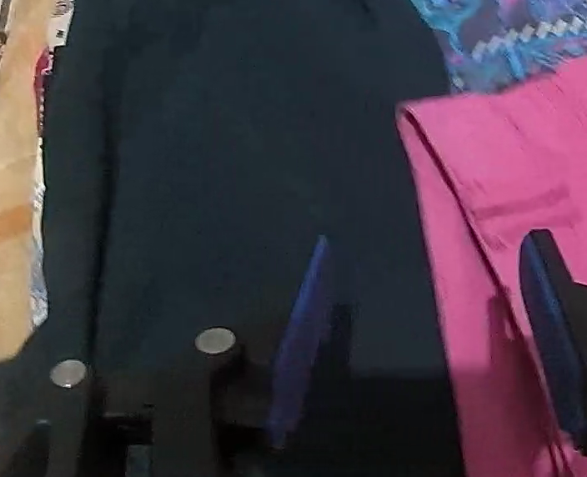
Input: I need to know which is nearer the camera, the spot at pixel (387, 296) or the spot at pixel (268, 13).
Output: The spot at pixel (387, 296)
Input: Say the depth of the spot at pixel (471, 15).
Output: 29.7 centimeters
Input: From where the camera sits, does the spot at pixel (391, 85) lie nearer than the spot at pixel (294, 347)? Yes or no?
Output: No
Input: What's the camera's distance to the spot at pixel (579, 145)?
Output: 19.3 centimeters
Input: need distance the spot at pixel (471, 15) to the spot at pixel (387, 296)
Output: 21.4 centimeters
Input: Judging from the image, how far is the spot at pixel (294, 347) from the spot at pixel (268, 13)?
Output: 20.2 centimeters
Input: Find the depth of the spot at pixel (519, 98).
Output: 20.4 centimeters
